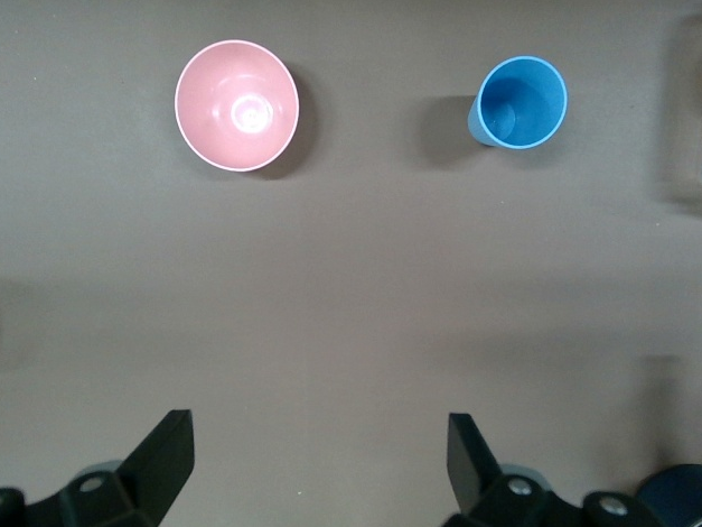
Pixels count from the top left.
estimated depth of the blue cup seen at <520, 102>	0.476m
measured depth of point <314, 154>	0.518m
est. distance the blue cup seen at <520, 102> to the pink bowl seen at <237, 104>	0.321m
Euclidean distance point <390, 393> to point <527, 243>	0.256m
point <230, 339>–point <660, 472> distance	0.590m
spatial distance point <314, 154> to point <18, 174>	0.374m
